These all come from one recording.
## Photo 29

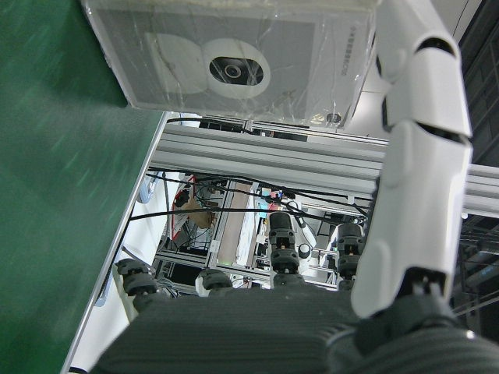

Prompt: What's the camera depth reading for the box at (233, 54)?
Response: 7.3 in.

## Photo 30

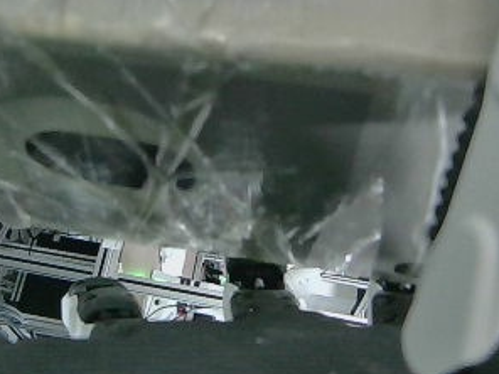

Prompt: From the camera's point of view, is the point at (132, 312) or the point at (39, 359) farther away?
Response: The point at (132, 312).

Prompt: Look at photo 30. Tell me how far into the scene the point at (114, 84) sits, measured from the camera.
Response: 4.4 in.

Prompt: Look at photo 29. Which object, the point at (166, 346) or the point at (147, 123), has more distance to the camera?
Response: The point at (147, 123).

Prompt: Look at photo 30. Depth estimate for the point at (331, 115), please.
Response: 4.2 in.

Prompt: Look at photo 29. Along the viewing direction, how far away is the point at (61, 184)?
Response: 7.6 in.

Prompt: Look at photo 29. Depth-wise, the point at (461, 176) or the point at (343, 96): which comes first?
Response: The point at (461, 176).

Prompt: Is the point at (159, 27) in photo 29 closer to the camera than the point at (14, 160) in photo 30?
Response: No.

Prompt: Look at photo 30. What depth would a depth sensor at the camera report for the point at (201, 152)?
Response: 4.7 in.

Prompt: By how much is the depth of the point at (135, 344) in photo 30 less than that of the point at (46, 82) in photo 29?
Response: 2.2 in.

